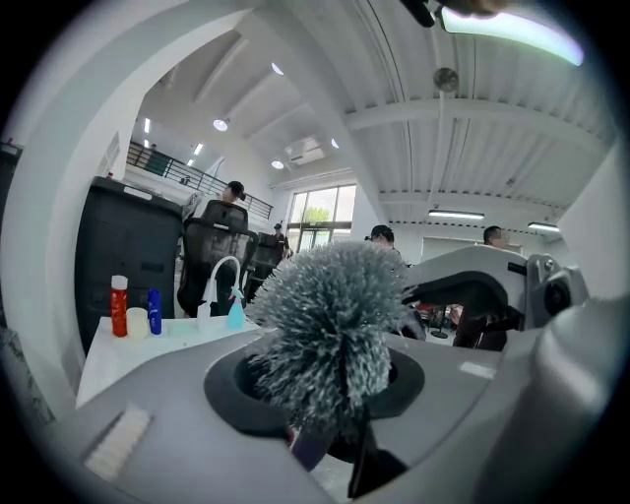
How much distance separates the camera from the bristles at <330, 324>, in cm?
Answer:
6.1 cm
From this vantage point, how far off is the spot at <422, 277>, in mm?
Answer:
88 mm
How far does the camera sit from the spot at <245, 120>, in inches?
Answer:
151.6 in
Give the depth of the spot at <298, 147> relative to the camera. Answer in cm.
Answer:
460.0 cm
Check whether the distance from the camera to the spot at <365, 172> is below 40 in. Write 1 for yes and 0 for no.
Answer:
0
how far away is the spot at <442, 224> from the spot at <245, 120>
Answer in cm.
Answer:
734.0 cm
